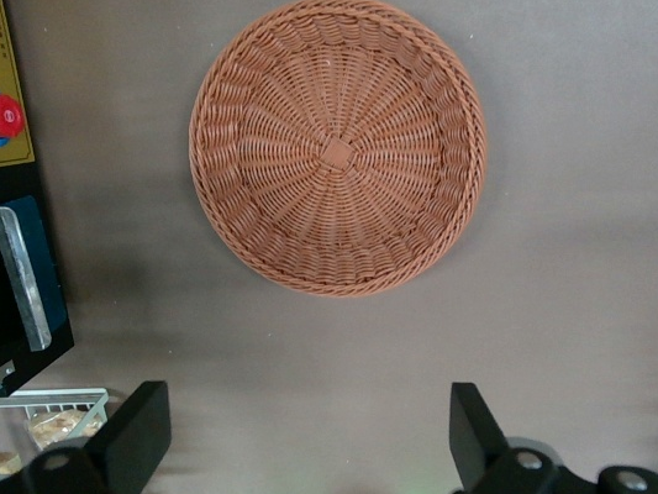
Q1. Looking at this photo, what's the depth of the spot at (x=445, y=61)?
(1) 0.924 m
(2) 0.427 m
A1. (2)

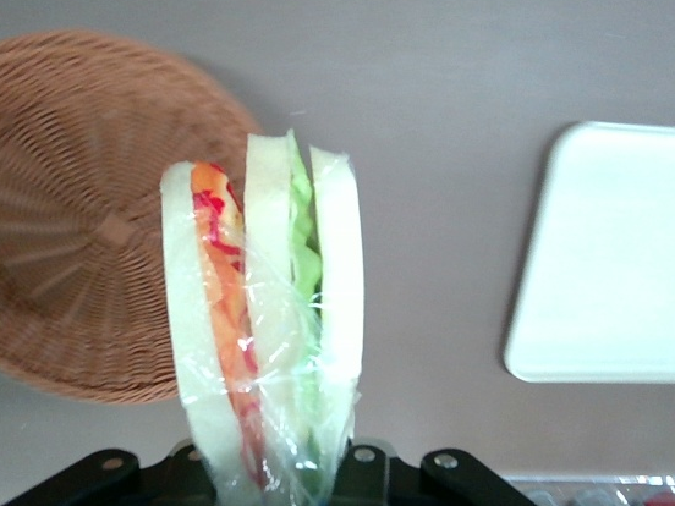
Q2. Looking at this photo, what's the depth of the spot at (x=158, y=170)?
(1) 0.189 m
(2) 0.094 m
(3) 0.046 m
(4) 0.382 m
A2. (4)

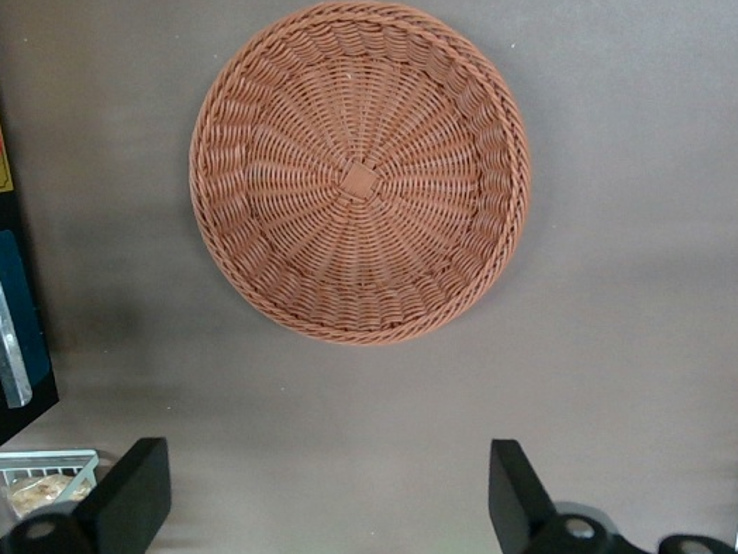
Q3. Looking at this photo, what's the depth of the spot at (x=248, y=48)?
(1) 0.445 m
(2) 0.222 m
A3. (1)

